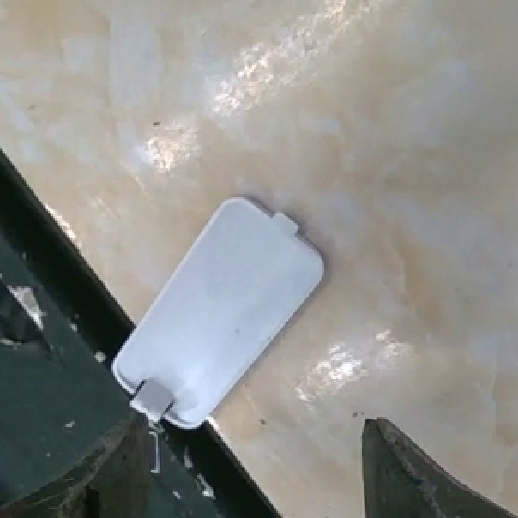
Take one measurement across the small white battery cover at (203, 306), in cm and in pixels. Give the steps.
True span: about 2.8 cm
Edges: (167, 281), (263, 350)
Span in the image = sqrt((263 - 167)^2 + (350 - 281)^2) = 118 px
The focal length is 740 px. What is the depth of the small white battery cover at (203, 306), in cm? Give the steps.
Depth = focal length * true span / span in the image = 740 * 2.8 / 118 = 17.6 cm
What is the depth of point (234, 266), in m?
0.169
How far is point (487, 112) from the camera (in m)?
0.145
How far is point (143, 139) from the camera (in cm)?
16.4
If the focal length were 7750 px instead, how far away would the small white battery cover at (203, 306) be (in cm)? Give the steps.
Depth = focal length * true span / span in the image = 7750 * 2.8 / 118 = 183.9 cm
